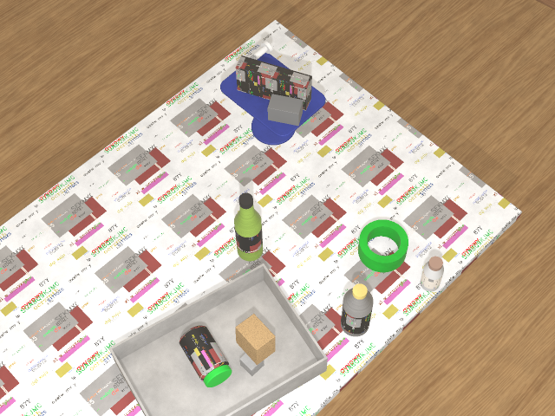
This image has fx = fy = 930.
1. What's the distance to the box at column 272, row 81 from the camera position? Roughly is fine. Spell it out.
Seven feet
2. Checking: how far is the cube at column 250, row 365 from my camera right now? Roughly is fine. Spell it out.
Six feet
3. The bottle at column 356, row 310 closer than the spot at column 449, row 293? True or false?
True
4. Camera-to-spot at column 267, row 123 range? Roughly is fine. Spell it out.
Seven feet
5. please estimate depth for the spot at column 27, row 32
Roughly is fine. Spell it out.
Twelve feet
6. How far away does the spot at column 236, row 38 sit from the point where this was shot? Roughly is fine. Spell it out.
Twelve feet
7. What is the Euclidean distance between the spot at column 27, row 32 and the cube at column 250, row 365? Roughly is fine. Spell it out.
Seven feet
